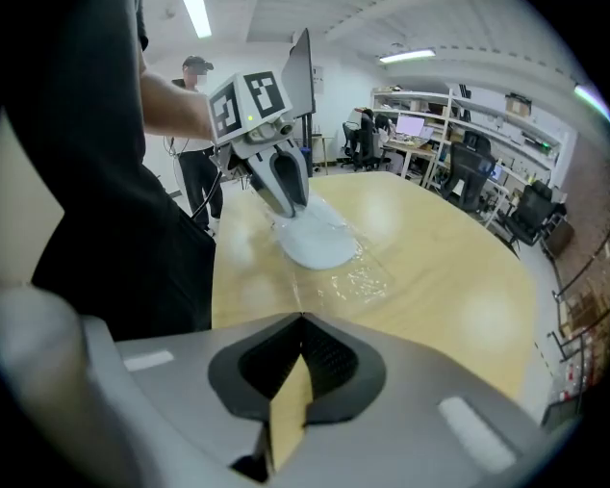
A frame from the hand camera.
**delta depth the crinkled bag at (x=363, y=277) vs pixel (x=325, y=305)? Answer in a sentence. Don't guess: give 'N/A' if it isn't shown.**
That's about 0.9 inches.

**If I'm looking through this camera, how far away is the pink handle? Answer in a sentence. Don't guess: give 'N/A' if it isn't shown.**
N/A

